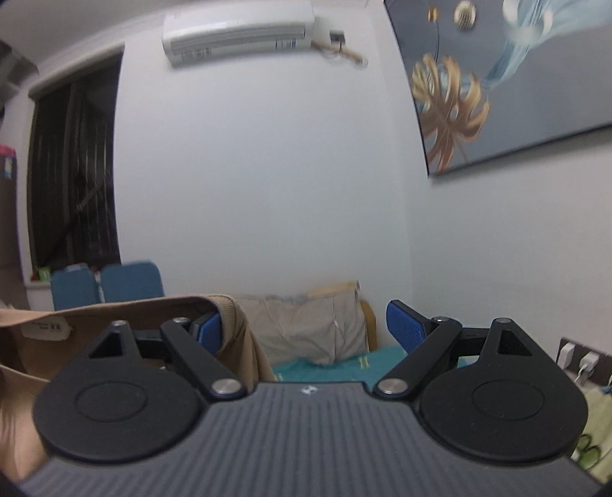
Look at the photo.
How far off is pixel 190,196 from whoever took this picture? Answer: approximately 1.31 metres
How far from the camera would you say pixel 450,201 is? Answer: approximately 1.05 metres
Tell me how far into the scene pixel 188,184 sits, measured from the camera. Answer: approximately 1.31 metres
